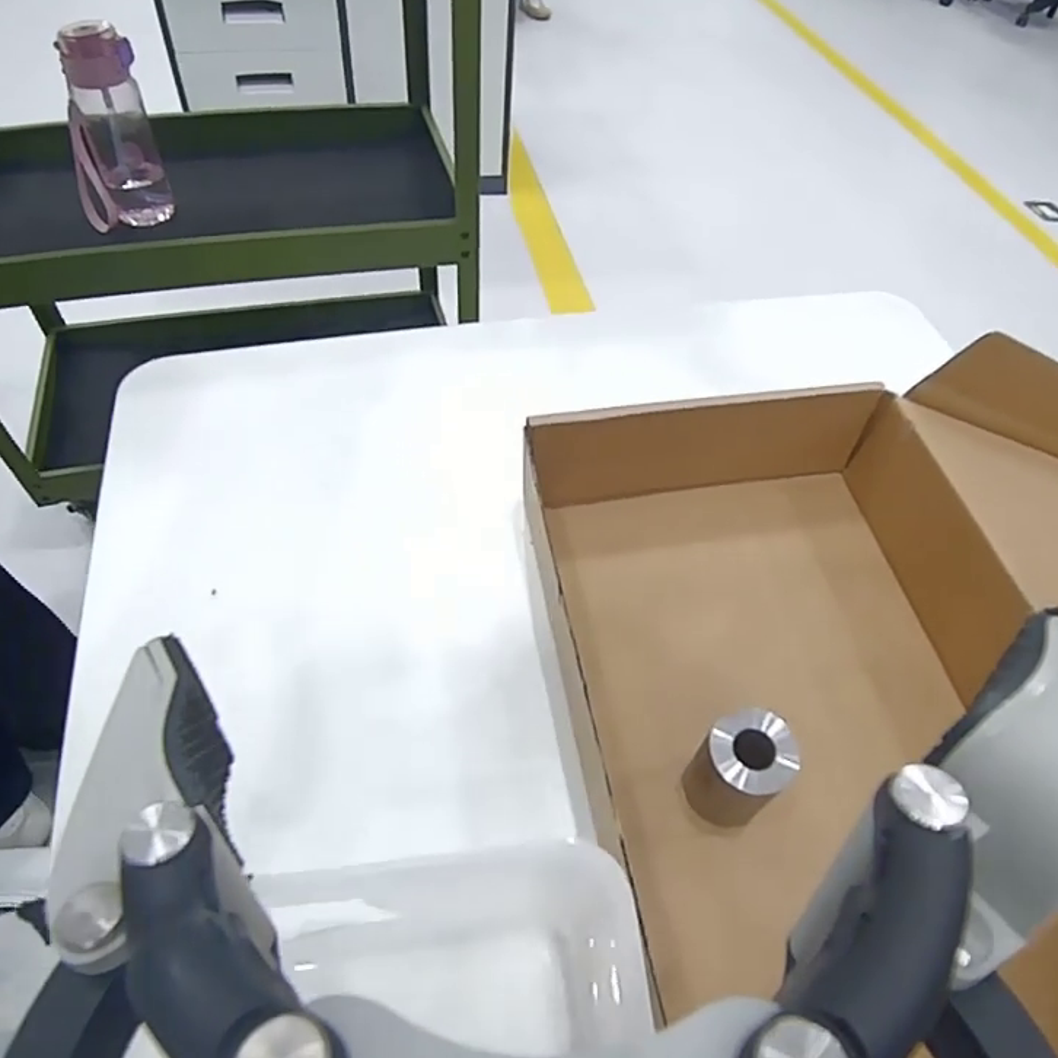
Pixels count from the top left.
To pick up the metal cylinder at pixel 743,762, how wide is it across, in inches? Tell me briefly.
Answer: Probably around 1.4 inches.
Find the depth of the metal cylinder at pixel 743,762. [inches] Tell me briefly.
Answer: I'd say 11.5 inches.
